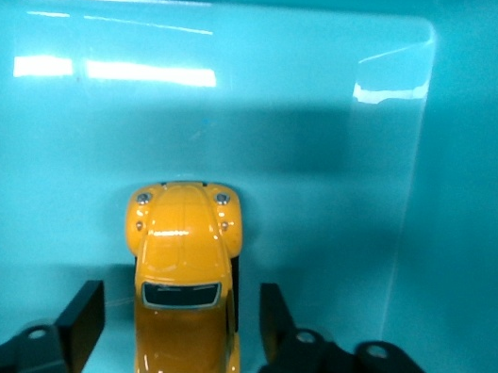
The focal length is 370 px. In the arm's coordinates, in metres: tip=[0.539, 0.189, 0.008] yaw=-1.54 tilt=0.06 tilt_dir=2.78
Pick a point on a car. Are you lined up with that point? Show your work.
Car: pixel (183, 292)
Where the gripper would land: (181, 311)
Error right in the image: about 0.004 m
Error up in the image: about 0.022 m
Image right, in the arm's axes = (cos(yaw), sin(yaw)) = (cos(-1.54), sin(-1.54)) = (0.031, -1.000)
Image up, in the arm's axes = (-sin(yaw), cos(yaw)) = (1.000, 0.031)
Move = error right * image right + error up * image up = 0.004 * (0.031, -1.000) + 0.022 * (1.000, 0.031) = (0.022, -0.003) m
Target = tip + move = (0.539, 0.189) + (0.022, -0.003) = (0.561, 0.186) m
Distance to move = sqrt(0.022^2 + (-0.003)^2) = 0.022 m
Lined up (within 0.02 m)? 0.022 >= 0.02, so no
